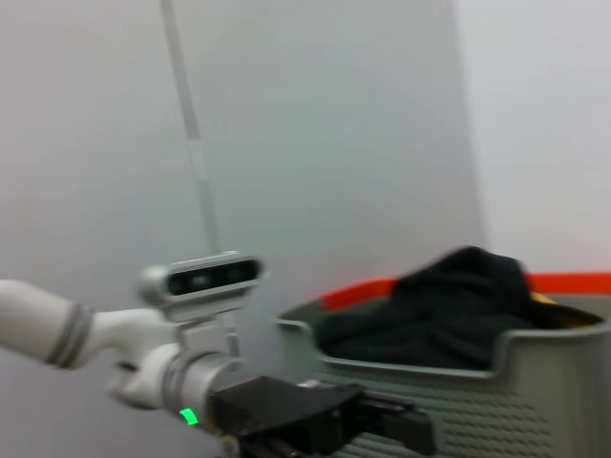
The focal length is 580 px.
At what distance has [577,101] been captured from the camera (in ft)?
2.143

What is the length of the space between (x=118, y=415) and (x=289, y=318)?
9.59 inches

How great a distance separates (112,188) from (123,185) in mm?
13

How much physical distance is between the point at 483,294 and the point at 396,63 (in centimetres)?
37.4

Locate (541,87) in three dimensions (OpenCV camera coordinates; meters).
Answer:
(0.273, -0.170, 0.692)

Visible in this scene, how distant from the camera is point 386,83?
30.48 inches

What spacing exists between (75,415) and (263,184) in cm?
35.1

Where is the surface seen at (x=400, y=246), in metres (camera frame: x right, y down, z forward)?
(0.121, 0.022, 0.788)

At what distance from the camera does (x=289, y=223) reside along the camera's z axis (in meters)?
0.745

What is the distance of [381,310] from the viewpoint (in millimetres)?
580

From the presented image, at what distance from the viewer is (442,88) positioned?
79.2 cm

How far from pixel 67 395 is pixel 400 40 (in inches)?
23.94

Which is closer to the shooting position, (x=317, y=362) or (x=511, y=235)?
(x=317, y=362)

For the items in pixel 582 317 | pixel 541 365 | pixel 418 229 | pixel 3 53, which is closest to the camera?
pixel 541 365

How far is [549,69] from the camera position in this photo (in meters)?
0.678

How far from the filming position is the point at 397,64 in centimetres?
77.7

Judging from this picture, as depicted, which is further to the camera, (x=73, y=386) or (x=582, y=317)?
(x=73, y=386)

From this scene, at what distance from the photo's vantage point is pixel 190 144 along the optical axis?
711 millimetres

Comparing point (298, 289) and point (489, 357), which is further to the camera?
point (298, 289)

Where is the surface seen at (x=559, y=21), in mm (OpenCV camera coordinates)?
(278, -234, 654)

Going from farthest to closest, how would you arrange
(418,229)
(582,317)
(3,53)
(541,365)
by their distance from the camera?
(418,229) → (3,53) → (582,317) → (541,365)

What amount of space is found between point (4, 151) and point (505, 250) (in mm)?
632

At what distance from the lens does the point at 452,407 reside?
1.592ft
